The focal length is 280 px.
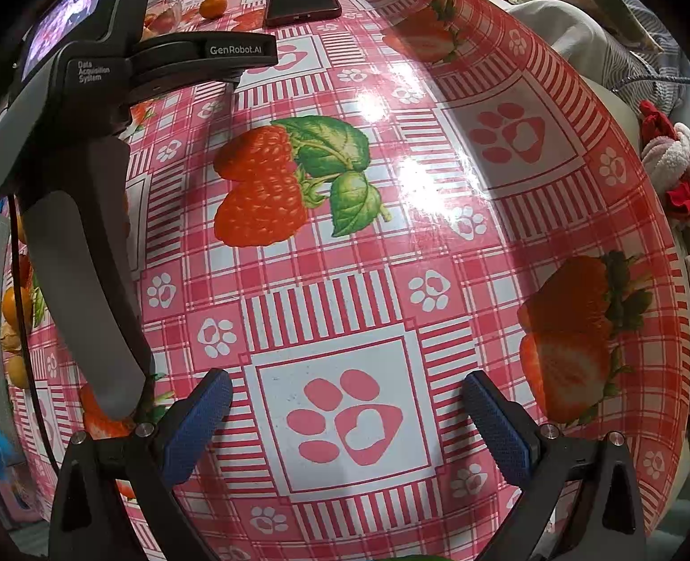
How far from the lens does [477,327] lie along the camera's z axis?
0.112m

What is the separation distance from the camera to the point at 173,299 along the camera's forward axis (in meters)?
0.115

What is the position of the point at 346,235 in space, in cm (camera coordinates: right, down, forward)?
(0.1, -2.0, 12.2)

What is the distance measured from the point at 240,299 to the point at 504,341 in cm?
12.2

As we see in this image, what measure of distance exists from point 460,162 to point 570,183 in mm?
63

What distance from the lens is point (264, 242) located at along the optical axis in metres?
0.121

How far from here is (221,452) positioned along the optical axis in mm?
99

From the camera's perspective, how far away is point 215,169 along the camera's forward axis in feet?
0.431

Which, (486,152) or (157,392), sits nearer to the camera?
(157,392)

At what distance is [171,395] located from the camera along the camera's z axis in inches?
4.13

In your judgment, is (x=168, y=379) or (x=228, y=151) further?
(x=228, y=151)

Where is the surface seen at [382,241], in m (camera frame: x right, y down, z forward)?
(0.017, -0.017, 0.121)

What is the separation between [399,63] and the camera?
0.497 ft

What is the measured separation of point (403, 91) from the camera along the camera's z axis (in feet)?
0.473

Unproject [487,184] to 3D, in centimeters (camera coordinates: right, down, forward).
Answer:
(7.6, -5.1, 12.6)

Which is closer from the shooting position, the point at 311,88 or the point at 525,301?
the point at 525,301

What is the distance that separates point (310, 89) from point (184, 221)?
0.112 meters

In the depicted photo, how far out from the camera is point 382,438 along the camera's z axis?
102mm

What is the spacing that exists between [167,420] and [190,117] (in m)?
0.182

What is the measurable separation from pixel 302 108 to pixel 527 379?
7.52 inches

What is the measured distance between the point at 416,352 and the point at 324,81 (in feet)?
0.564
